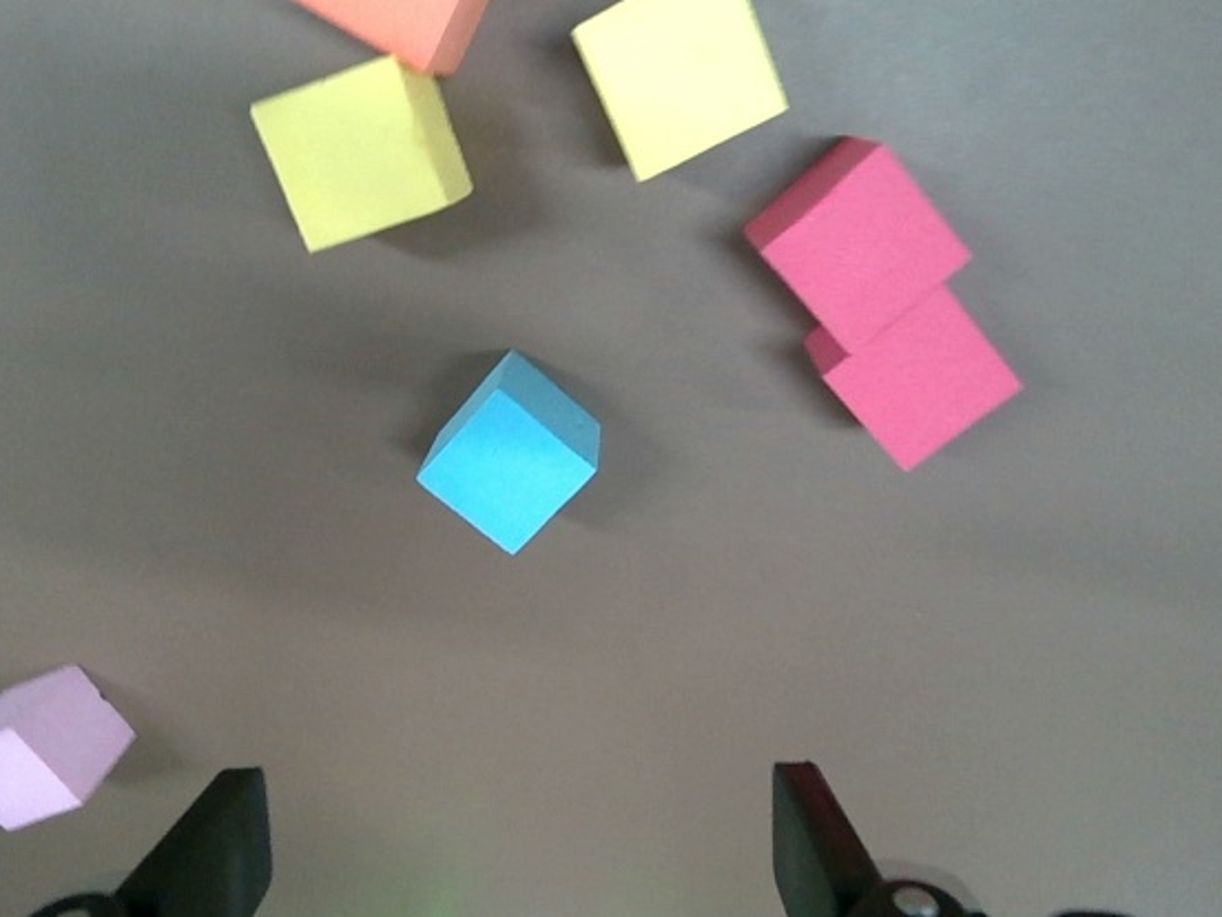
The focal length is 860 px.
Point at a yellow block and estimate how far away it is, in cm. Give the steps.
Position in the image: (678, 63)
Opposite edges: (606, 103), (758, 26)
Span in pixels = sqrt((758 - 606)^2 + (103 - 26)^2) = 170 px
Physical span ≈ 6.0 cm
Depth = focal length * physical span / span in pixels = 860 * 6.0 / 170 = 30.4 cm
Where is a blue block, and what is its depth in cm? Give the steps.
Position in the image: (516, 450)
Opposite edges: (463, 515), (565, 395)
Span in pixels = sqrt((565 - 463)^2 + (515 - 395)^2) = 157 px
Physical span ≈ 7.5 cm
Depth = focal length * physical span / span in pixels = 860 * 7.5 / 157 = 41.1 cm
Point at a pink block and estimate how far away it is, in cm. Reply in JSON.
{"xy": [38, 749], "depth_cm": 48.4}
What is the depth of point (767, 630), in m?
0.481
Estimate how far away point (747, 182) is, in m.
0.387
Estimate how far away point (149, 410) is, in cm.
45.2
